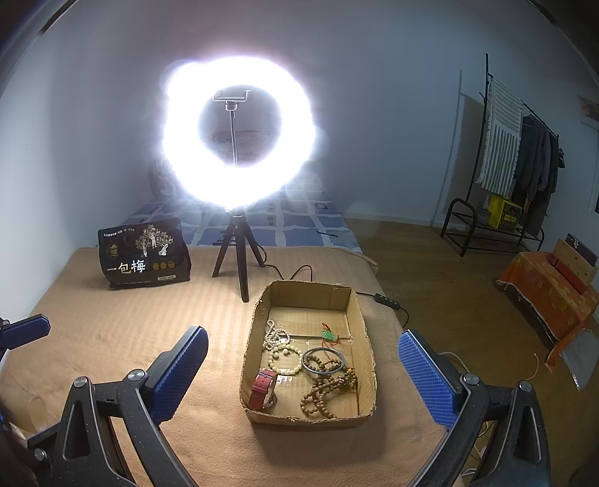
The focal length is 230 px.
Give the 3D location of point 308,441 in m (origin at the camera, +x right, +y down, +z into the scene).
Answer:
(0.010, 0.248, 0.245)

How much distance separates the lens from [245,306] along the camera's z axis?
1.537 feet

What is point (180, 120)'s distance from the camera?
12.66 inches

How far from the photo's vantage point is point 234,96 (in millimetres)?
306

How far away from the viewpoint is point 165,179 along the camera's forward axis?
3.416ft

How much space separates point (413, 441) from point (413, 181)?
1.927 metres

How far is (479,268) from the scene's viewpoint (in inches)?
52.64

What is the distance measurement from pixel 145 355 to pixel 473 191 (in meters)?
2.455

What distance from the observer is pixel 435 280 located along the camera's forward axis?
1191 mm

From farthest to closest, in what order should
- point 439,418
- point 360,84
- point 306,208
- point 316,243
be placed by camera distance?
point 360,84
point 306,208
point 316,243
point 439,418

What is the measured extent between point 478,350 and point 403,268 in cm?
67.0

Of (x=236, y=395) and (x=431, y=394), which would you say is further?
(x=236, y=395)

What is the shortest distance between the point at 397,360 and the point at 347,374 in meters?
0.124

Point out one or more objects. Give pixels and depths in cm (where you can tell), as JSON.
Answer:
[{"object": "grey bangle", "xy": [323, 361]}, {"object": "red-strap watch", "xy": [264, 386], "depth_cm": 25.8}, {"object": "black printed pouch", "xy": [144, 258], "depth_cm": 45.3}, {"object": "green pendant", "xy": [328, 334], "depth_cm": 40.1}, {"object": "shallow cardboard box", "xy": [356, 312], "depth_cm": 40.2}, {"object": "black tripod", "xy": [241, 259], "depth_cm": 47.4}]

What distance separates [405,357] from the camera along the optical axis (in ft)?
0.324

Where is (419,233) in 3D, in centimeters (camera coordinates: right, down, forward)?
(99.5, -22.7, 175.2)

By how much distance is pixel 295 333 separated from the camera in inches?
16.04

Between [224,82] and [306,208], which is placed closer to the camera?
[224,82]
